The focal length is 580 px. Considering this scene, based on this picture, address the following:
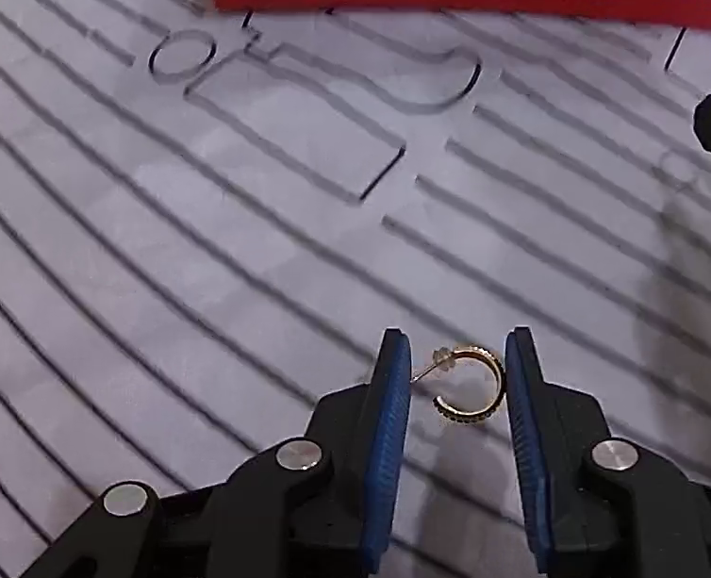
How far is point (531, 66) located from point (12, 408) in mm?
209

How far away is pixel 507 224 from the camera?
170 mm

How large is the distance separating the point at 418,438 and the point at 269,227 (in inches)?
2.85

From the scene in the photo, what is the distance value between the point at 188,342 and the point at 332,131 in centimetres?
8.1

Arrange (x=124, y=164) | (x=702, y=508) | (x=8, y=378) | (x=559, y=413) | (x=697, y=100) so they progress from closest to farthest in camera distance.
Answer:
(x=702, y=508), (x=559, y=413), (x=8, y=378), (x=124, y=164), (x=697, y=100)

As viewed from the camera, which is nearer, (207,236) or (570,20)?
(207,236)

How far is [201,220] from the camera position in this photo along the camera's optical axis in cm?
16.7

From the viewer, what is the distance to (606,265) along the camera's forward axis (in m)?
0.164

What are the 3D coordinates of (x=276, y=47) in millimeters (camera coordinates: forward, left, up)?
(198, 31, 87)

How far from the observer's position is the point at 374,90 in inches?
7.50

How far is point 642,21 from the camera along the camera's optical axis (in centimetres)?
21.2

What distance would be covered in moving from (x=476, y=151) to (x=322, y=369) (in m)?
0.087

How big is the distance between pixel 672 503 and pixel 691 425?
0.093 metres

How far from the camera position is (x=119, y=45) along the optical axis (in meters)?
0.196

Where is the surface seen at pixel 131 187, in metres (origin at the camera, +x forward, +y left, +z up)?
(0.170, 0.071, 0.029)

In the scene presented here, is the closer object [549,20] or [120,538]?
[120,538]

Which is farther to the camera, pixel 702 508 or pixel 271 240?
pixel 271 240

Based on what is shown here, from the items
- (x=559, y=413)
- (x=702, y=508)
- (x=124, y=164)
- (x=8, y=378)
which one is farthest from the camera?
(x=124, y=164)

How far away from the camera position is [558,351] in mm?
153

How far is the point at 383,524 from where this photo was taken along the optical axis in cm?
7.9

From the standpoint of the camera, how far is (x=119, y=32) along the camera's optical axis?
0.656 ft

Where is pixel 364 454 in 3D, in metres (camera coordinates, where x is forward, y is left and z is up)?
(0.086, -0.001, -0.025)

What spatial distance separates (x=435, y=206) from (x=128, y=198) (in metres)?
0.095
